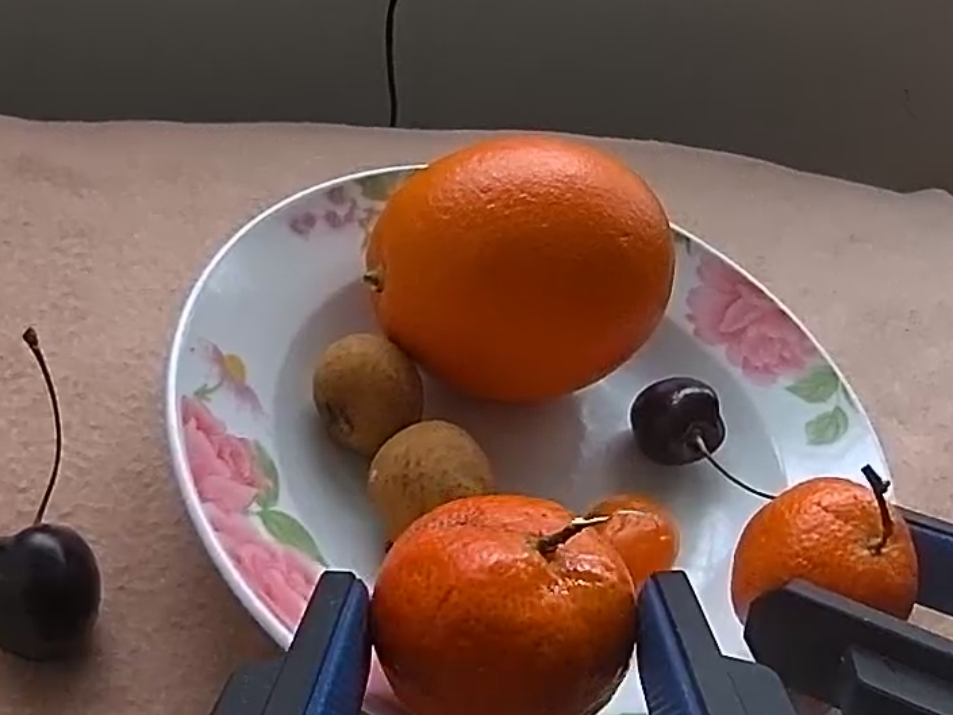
### how far between the dark stemmed cherry at (35, 583) and the tangerine at (517, 266)
Use centimeters. No need to be exact. Answer in a sentence.
The estimated distance from the tangerine at (517, 266) to the dark stemmed cherry at (35, 583) is 12 cm.

### Can you tell how far the tangerine at (517, 266) is from the camera (centimeters)? No need to be exact. Answer in a sentence.
The tangerine at (517, 266) is at a depth of 18 cm.

### gripper aperture needed for the tangerine at (517, 266) (centimeters)? No need to be exact. Answer in a sentence.
The span of the tangerine at (517, 266) from edge to edge is 7 cm.

### What's the distance to the dark stemmed cherry at (35, 583) from the camera position (centimeters)? No need to be exact. Answer in a sentence.
The distance from the camera to the dark stemmed cherry at (35, 583) is 13 cm.

